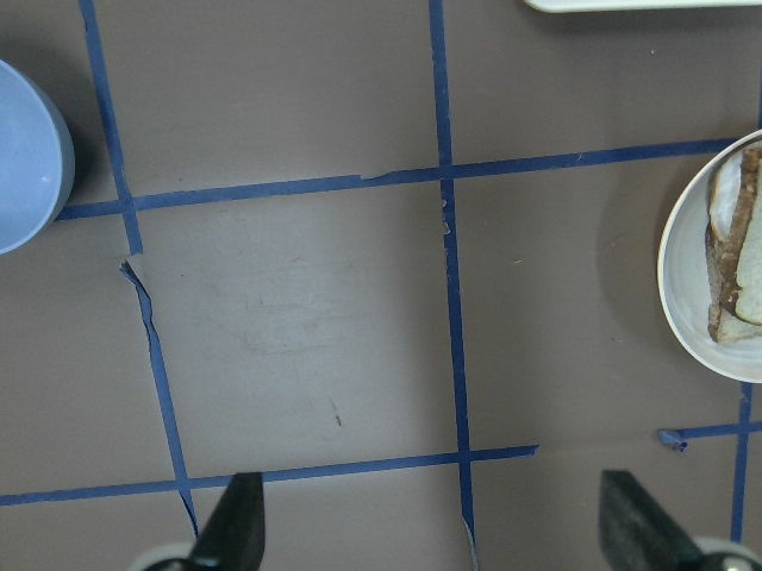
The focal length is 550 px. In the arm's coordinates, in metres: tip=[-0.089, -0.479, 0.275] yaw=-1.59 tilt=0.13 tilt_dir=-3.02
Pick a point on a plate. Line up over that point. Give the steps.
Plate: at (685, 296)
Where the gripper would land: (393, 279)
Error right in the picture ≈ 0.226 m
Error up in the picture ≈ -0.015 m
Picture right, in the arm's axes = (cos(yaw), sin(yaw)) = (cos(-1.59), sin(-1.59)) = (-0.019, -1.000)
Picture up, in the arm's axes = (-sin(yaw), cos(yaw)) = (1.000, -0.019)
Move = error right · picture right + error up · picture up = 0.226 · (-0.019, -1.000) + (-0.015) · (1.000, -0.019) = (-0.019, -0.226) m
Target = tip + move = (-0.089, -0.479) + (-0.019, -0.226) = (-0.108, -0.705) m
Distance to move = √((-0.019)² + (-0.226)²) = 0.227 m
Lined up to begin with (within 0.02 m)? 0.227 ≥ 0.02, so no
